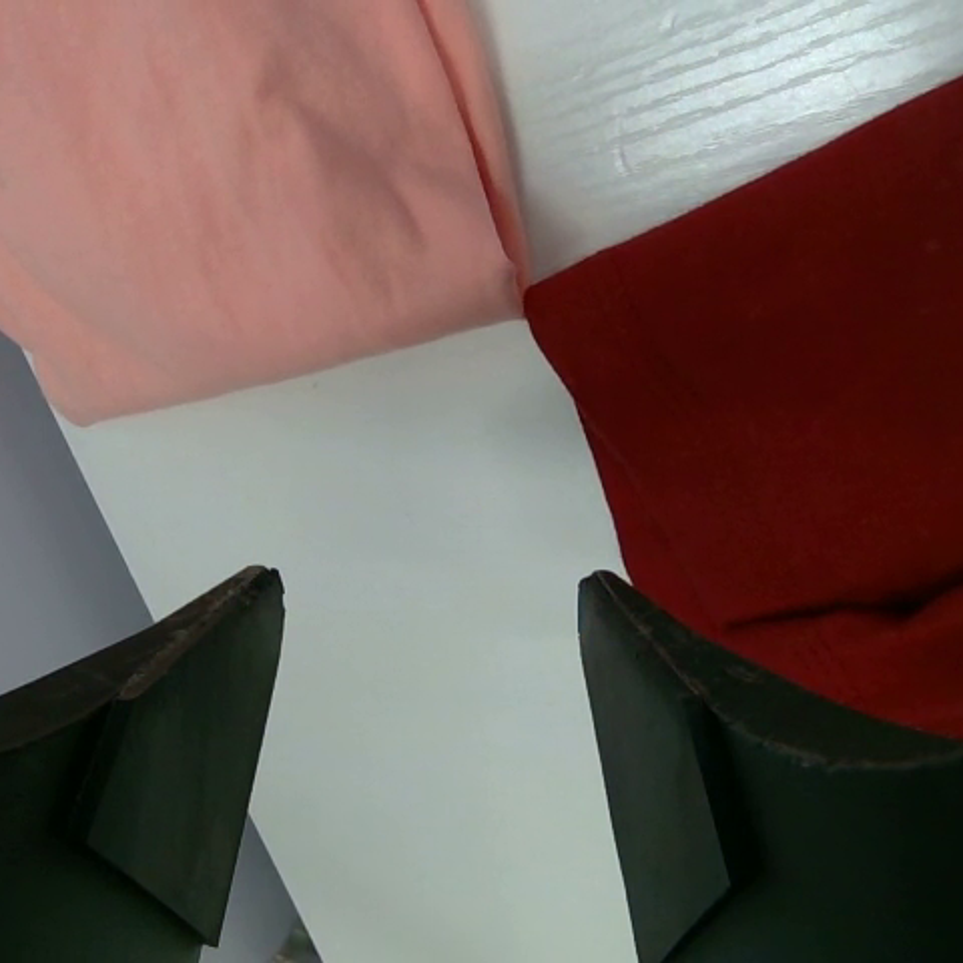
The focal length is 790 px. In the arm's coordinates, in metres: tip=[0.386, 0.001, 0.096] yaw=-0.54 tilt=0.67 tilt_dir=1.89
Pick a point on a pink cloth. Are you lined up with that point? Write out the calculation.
Pink cloth: at (201, 199)
Going straight down, the gripper lands at: (584, 439)
Error right in the picture ≈ -0.085 m
Error up in the picture ≈ 0.061 m
Picture right, in the arm's axes = (cos(yaw), sin(yaw)) = (cos(-0.54), sin(-0.54)) = (0.858, -0.514)
Picture up, in the arm's axes = (-sin(yaw), cos(yaw)) = (0.514, 0.858)
Move = error right · picture right + error up · picture up = -0.085 · (0.858, -0.514) + 0.061 · (0.514, 0.858) = (-0.042, 0.096) m
Target = tip + move = (0.386, 0.001) + (-0.042, 0.096) = (0.344, 0.097) m
Length of the move = √((-0.042)² + 0.096²) = 0.105 m
Lined up (within 0.02 m)? 0.105 ≥ 0.02, so no
